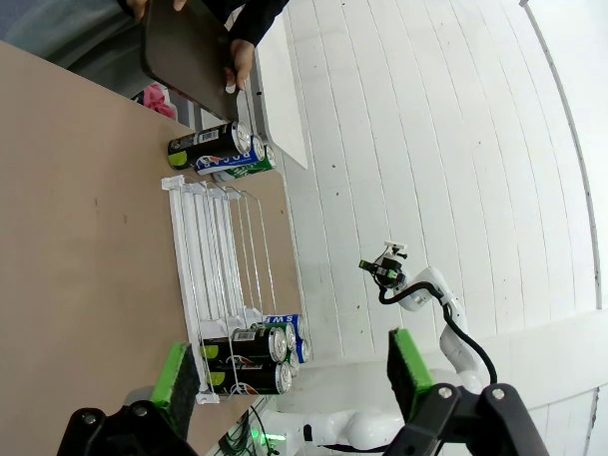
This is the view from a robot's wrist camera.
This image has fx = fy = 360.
(1) What's the camera's distance to point (327, 263)? Give it in cm. No need to be exact. Digits only.
Solution: 215
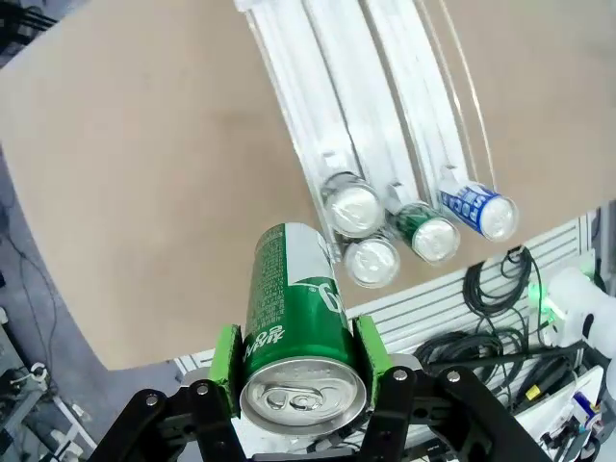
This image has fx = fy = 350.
(2) What's the camera's distance to point (467, 329)? Give it in cm. No need to be exact. Digits only.
Solution: 72
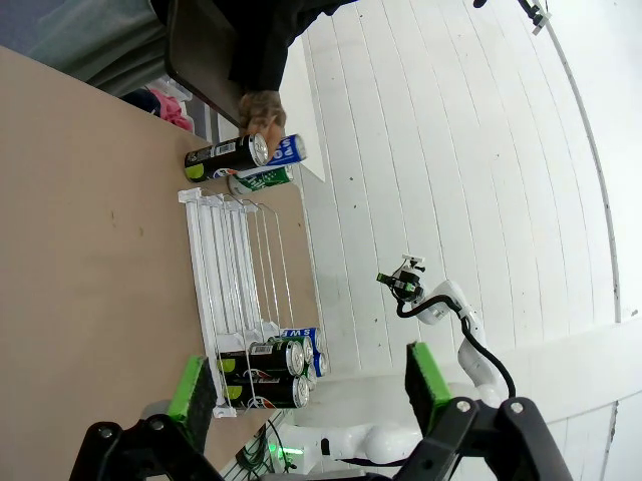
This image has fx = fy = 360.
(3) What's the camera's distance to point (494, 17)? Give it in cm. No need to be exact. Digits only.
Solution: 197
